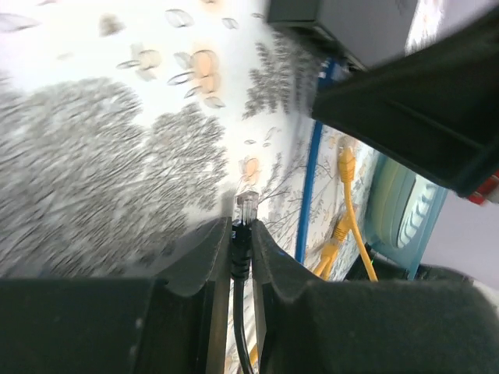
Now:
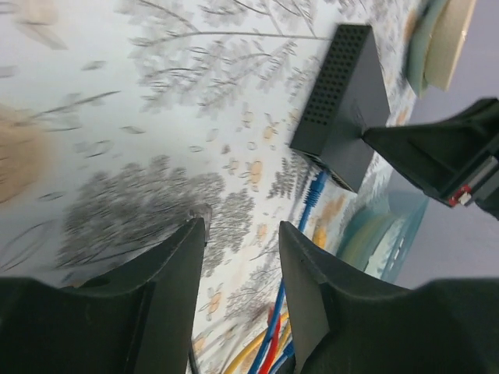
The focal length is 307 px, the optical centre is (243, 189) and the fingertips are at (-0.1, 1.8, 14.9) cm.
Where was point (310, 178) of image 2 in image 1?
[316, 75]
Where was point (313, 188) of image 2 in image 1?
[321, 89]
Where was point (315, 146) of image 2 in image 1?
[305, 8]
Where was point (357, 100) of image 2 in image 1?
out of view
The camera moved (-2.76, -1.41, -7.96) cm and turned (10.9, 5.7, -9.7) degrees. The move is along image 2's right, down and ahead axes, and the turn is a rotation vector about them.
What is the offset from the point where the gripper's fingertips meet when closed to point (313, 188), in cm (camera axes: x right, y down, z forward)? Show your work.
Same point in image 1: (321, 89)
Lens distortion: small
Corrected for the turn = (321, 89) rotated by (-10.9, -5.7, 9.7) degrees = (297, 163)
Disparity in y = 163 - 188 = -25 px
Pixels from centre = 163 - 189 = -26 px
Depth = (focal length * move down - pixels from centre * move ahead) / disparity = (307 * (-1.41) - (-26) * (-7.96)) / (-25) = (-432.87 - 206.96) / (-25) = -639.83 / (-25) = 25.6 cm
Right of the camera = (x - centre x) * depth / focal length = (313 - 243) * 25.6 / 307 = 5.8 cm
Down from the camera = (y - centre y) * depth / focal length = (188 - 189) * 25.6 / 307 = -0.1 cm
Offset = (right, down, depth) - fingertips = (5.8, -0.1, 25.6) - (-0.1, 1.8, 14.9) = (5.9, -1.9, 10.7) cm
Between the fingers? no
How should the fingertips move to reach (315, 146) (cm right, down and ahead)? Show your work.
Same point in image 1: (305, 8)
Lens distortion: small
Corrected for the turn = (305, 8) rotated by (-10.9, -5.7, 9.7) degrees = (292, 91)
Disparity in y = 91 - 146 = -55 px
Pixels from centre = 91 - 189 = -98 px
Depth = (focal length * move down - pixels from centre * move ahead) / disparity = (307 * (-1.41) - (-98) * (-7.96)) / (-55) = (-432.87 - 780.08) / (-55) = -1212.95 / (-55) = 22.1 cm
Right of the camera = (x - centre x) * depth / focal length = (315 - 243) * 22.1 / 307 = 5.2 cm
Down from the camera = (y - centre y) * depth / focal length = (146 - 189) * 22.1 / 307 = -3.1 cm
Offset = (right, down, depth) - fingertips = (5.2, -3.1, 22.1) - (-0.1, 1.8, 14.9) = (5.3, -4.9, 7.2) cm
Between the fingers? no
